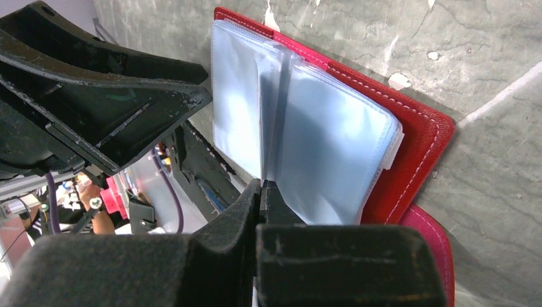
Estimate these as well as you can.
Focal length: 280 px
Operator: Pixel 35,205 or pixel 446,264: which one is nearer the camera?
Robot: pixel 446,264
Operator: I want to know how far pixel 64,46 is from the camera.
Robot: 19.9 cm
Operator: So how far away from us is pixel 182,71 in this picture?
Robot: 22.5 cm
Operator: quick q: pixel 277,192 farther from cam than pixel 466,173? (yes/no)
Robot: yes
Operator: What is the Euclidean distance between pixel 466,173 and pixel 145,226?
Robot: 76.2 cm
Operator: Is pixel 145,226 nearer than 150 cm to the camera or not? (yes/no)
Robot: yes
